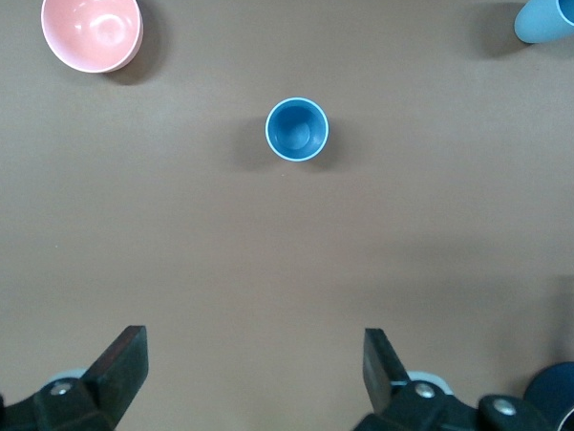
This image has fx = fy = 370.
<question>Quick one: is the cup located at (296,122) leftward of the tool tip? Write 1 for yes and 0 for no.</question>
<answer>0</answer>
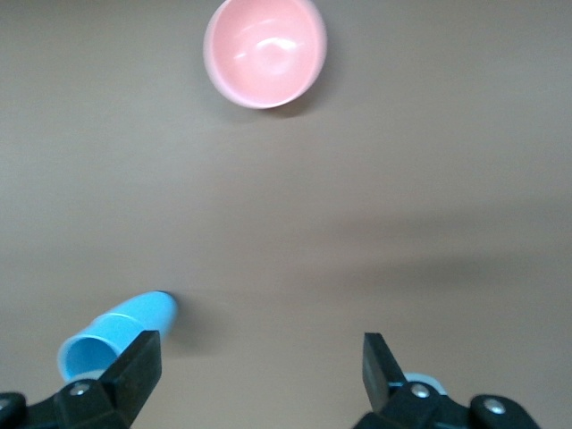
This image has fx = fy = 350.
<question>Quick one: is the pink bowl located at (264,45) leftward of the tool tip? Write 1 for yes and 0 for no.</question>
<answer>1</answer>
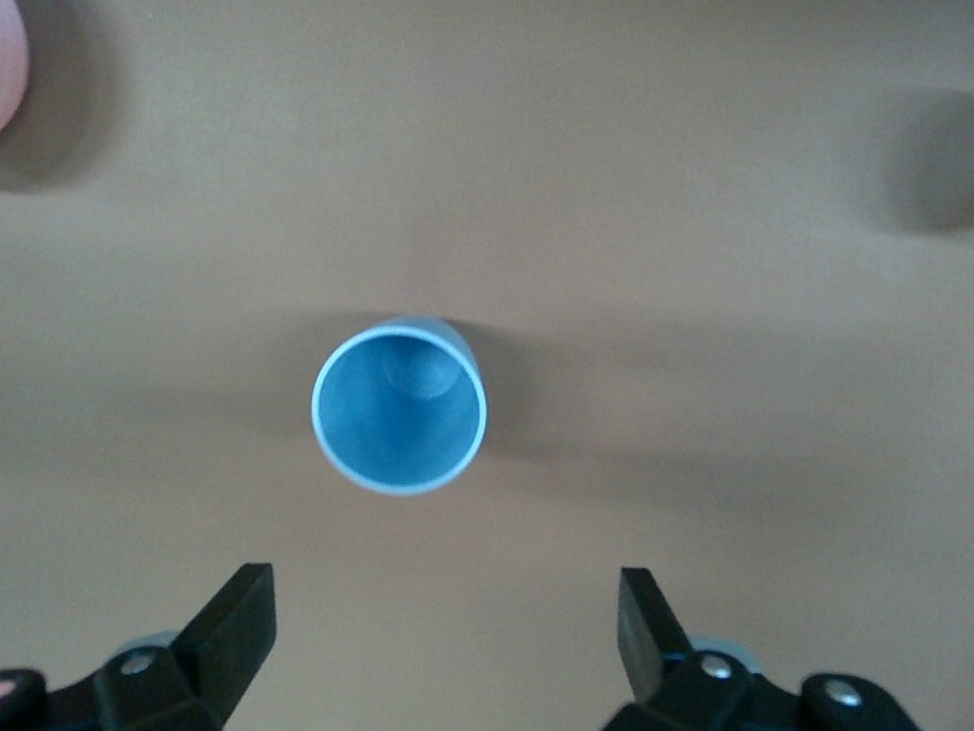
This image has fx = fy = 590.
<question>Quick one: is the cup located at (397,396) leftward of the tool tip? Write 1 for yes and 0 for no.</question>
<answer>1</answer>
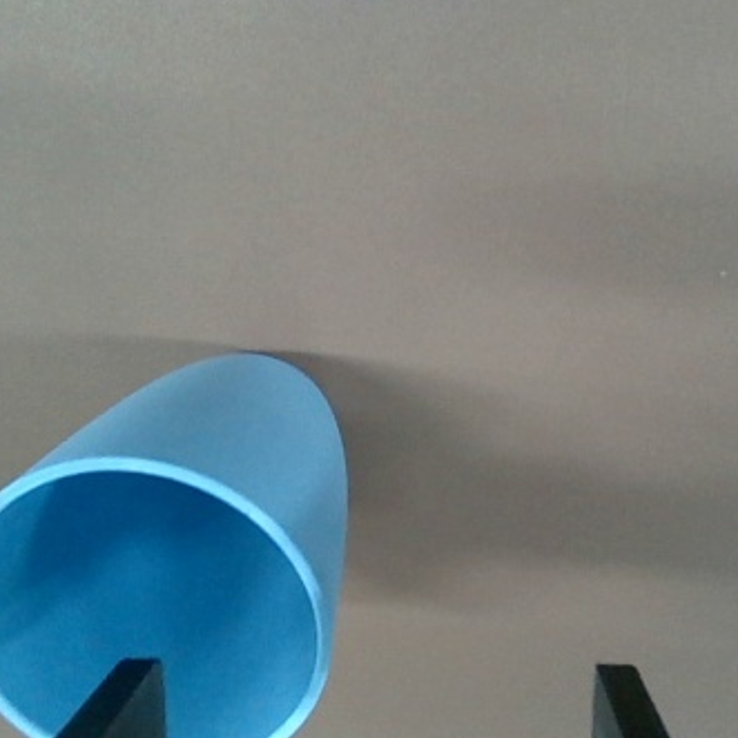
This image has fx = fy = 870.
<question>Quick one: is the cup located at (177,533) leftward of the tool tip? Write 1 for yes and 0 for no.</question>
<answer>1</answer>
